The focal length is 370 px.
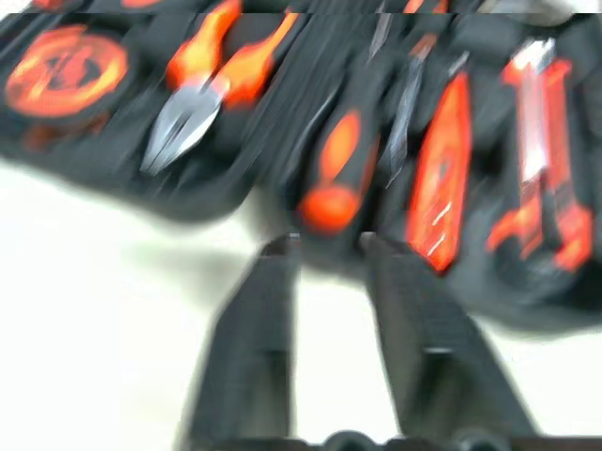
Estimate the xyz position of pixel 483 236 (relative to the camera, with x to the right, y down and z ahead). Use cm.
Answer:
(6.9, 0.4, 13.9)

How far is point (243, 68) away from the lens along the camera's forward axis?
0.166 meters

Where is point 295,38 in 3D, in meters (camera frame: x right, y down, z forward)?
(-0.002, -0.090, 0.178)

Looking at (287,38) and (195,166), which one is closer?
(195,166)

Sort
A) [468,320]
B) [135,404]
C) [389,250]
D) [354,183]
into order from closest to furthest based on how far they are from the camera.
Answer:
[468,320]
[389,250]
[135,404]
[354,183]

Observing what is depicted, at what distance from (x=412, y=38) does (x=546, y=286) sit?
0.138 metres

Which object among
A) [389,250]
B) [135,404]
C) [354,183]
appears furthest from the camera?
[354,183]

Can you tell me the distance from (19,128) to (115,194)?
0.043m

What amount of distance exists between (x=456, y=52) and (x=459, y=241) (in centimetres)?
11.4

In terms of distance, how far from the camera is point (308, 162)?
5.63 inches

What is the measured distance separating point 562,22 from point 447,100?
0.364ft

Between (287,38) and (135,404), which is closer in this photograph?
(135,404)

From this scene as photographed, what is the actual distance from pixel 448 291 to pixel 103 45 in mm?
167

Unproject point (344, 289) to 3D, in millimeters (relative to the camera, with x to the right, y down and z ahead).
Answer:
(16, 24, 137)

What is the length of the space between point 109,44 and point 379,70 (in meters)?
0.120

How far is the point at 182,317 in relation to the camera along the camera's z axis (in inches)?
5.08

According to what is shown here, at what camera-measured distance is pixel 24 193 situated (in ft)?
0.467

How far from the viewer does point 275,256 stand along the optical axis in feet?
0.276

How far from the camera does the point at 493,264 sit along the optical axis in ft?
0.444

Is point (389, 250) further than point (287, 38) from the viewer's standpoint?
No

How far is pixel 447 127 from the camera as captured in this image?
162 millimetres

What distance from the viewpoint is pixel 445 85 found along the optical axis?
0.177 metres

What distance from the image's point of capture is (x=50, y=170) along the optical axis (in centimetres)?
14.4
